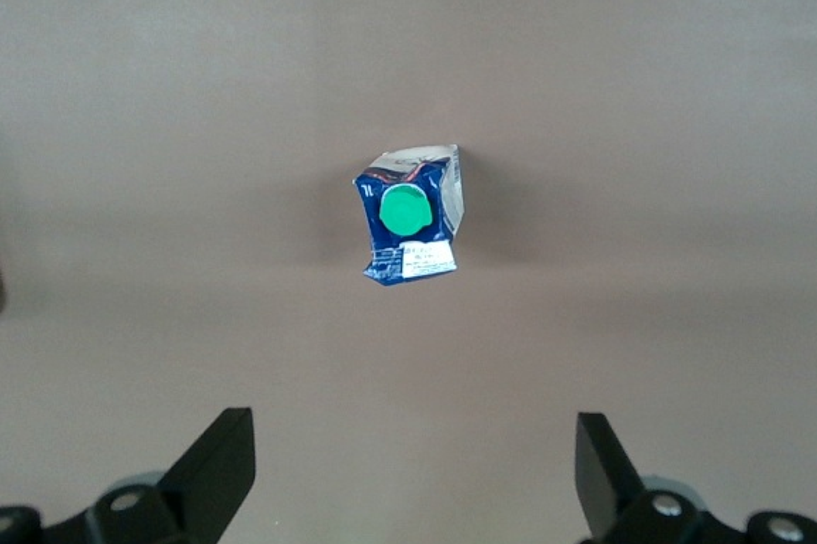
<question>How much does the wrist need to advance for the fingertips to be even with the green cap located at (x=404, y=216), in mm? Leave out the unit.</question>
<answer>201</answer>
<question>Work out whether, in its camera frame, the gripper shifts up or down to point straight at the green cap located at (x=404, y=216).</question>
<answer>up</answer>
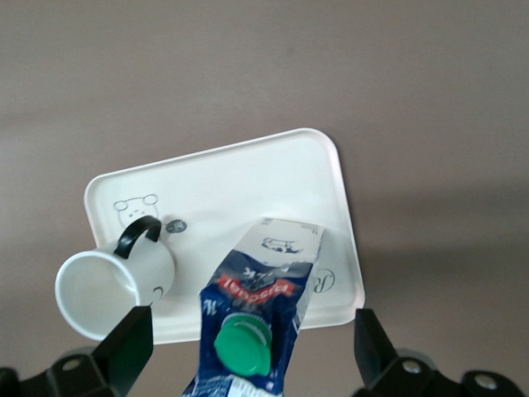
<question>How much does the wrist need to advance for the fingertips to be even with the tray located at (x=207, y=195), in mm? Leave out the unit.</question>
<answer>238</answer>
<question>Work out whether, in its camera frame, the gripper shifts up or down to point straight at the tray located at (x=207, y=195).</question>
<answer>up</answer>
